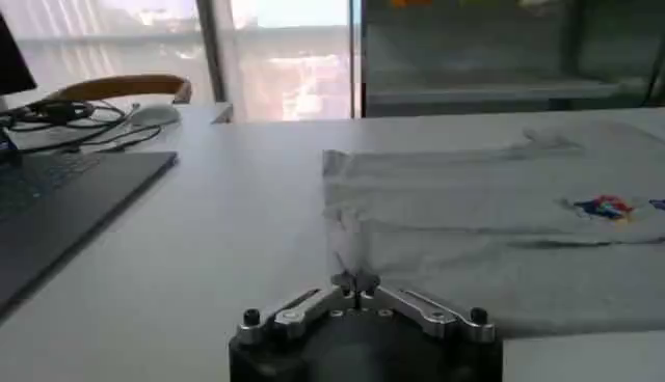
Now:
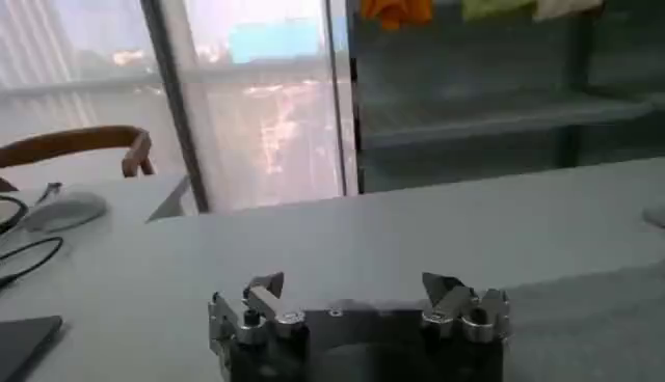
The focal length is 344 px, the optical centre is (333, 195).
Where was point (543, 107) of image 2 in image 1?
[529, 83]
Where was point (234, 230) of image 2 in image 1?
[268, 130]
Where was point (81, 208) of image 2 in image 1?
[168, 113]
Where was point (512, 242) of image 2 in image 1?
[438, 141]
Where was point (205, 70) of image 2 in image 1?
[241, 32]
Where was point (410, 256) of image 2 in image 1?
[374, 144]
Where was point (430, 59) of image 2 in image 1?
[438, 35]
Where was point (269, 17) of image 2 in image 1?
out of view
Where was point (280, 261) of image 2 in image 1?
[296, 143]
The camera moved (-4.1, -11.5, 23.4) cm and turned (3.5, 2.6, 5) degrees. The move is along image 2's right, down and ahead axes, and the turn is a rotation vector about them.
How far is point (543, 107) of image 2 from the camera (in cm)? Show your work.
Same point in image 1: (529, 83)
Lens distortion: small
Without the rotation = (529, 83) rotated by (-3.5, -2.6, -5) degrees = (496, 93)
Shift in x = 496 − 543 = -47 px
Pixels from centre = 496 − 333 = 163 px
Depth = (focal length × move right − pixels from centre × move ahead) / shift = (344 × (-4.1) − 163 × 23.4) / (-47) = (-1410.4 − 3814.2) / (-47) = -5224.6 / (-47) = 111.2 cm
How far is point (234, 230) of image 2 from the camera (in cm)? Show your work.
Same point in image 1: (268, 130)
Lens distortion: small
Without the rotation = (268, 130) rotated by (-3.5, -2.6, -5) degrees = (248, 158)
Shift in y = 158 − 230 = -72 px
Pixels from centre = 158 − 195 = -37 px
Depth = (focal length × move down − pixels from centre × move ahead) / shift = (344 × (-11.5) − (-37) × 23.4) / (-72) = (-3956 − (-865.8)) / (-72) = -3090.2 / (-72) = 42.9 cm
